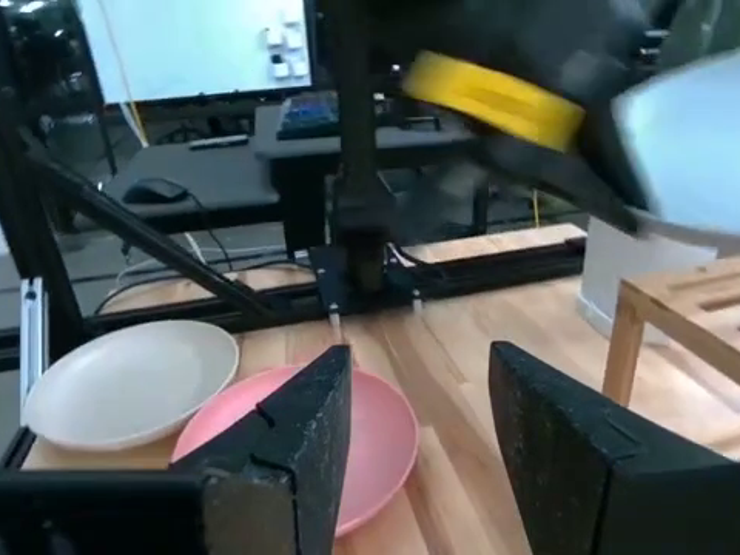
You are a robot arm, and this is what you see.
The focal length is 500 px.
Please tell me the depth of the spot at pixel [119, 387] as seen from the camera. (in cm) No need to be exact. about 52 centimeters
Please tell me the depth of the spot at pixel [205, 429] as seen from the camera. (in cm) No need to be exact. about 43 centimeters
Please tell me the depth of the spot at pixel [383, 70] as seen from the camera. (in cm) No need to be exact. about 50 centimeters
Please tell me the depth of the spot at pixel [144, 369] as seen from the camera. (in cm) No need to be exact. about 55 centimeters
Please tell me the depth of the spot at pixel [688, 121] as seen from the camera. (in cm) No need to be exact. about 28 centimeters
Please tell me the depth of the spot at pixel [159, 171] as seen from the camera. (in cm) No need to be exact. about 114 centimeters
